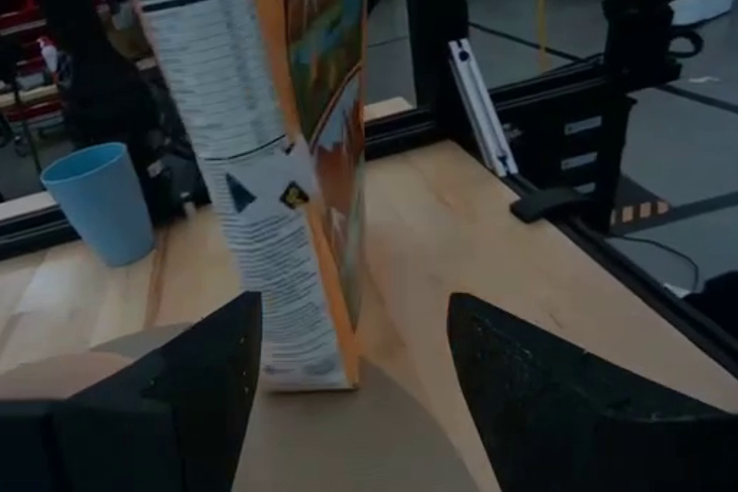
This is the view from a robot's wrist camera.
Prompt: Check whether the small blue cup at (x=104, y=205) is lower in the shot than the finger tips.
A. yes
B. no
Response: B. no

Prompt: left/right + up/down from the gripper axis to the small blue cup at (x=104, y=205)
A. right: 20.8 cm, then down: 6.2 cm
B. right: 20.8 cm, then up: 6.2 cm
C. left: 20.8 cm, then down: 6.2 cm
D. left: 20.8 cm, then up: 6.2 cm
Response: C. left: 20.8 cm, then down: 6.2 cm

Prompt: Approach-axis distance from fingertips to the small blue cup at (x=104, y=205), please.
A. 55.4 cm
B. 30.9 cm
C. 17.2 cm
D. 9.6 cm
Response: B. 30.9 cm

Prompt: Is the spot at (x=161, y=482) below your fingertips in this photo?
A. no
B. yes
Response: B. yes

